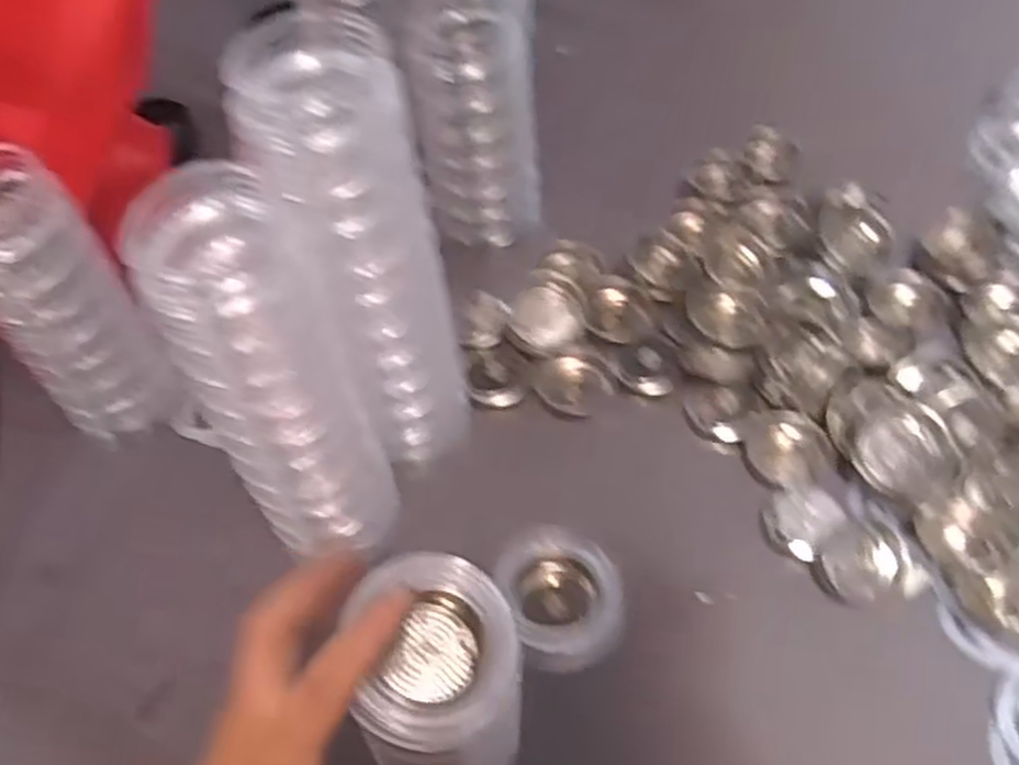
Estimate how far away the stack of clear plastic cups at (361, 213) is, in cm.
40.8
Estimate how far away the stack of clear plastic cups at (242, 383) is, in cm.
39.8
